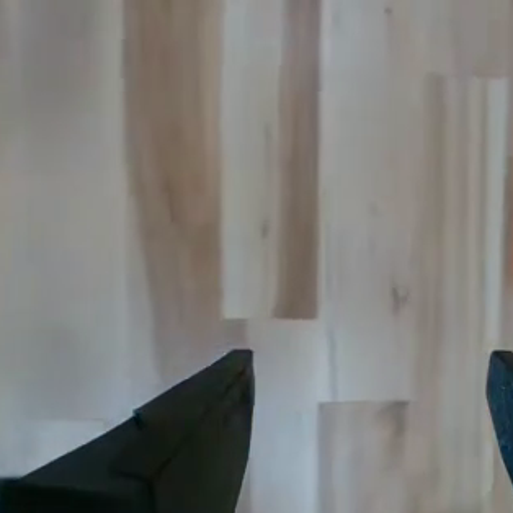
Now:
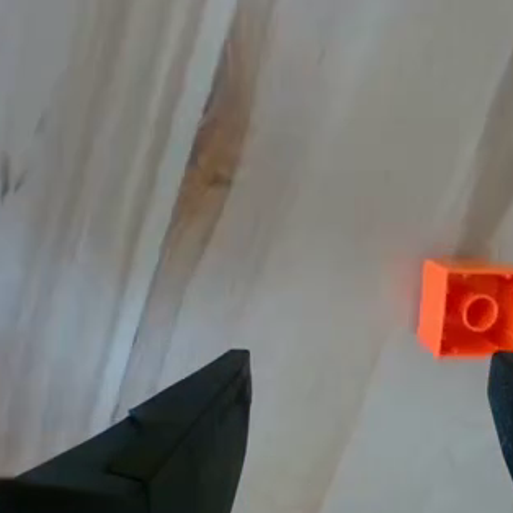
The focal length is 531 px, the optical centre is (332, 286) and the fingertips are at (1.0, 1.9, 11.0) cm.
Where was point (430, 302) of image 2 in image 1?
out of view
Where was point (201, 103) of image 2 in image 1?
[500, 207]
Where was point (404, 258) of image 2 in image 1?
out of view
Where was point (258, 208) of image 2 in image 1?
out of view
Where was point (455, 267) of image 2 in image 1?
out of view
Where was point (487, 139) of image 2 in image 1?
out of view
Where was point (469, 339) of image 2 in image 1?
out of view
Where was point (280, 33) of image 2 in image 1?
out of view
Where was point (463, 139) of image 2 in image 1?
out of view
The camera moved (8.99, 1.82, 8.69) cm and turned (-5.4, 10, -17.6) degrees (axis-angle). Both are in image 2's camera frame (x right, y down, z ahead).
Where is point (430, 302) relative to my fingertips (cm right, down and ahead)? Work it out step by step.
In image 1: out of view, so can't triangulate
Estimated depth ≈ 18.9 cm
Right of the camera = (x - centre x) × depth / focal length = (430 - 332) × 18.9 / 531 = 3.5 cm
Down from the camera = (y - centre y) × depth / focal length = (302 - 286) × 18.9 / 531 = 0.6 cm
From the fingertips = (right, down, depth) - fingertips = (3.5, 0.6, 18.9) - (1.0, 1.9, 11.0) = (2.5, -1.3, 7.9) cm
Between the fingers? no
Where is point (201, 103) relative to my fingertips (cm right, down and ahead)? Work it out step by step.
In image 1: (500, 207)
Lens distortion: small
Corrected for the turn = (500, 207) rotated by (5.4, -10, 17.6) degrees = (428, 200)
Shift in x = 428 - 201 = 227 px
Pixels from centre = 428 - 332 = 96 px
Depth = (focal length × move right - pixels from centre × move ahead) / shift = (531 × 8.99 - 96 × 8.69) / 227 = (4773.69 - 834.24) / 227 = 3939.45 / 227 = 17.4 cm
Right of the camera = (x - centre x) × depth / focal length = (201 - 332) × 17.4 / 531 = -4.3 cm
Down from the camera = (y - centre y) × depth / focal length = (103 - 286) × 17.4 / 531 = -6.0 cm
From the fingertips = (right, down, depth) - fingertips = (-4.3, -6.0, 17.4) - (1.0, 1.9, 11.0) = (-5.3, -7.9, 6.4) cm
Between the fingers? no
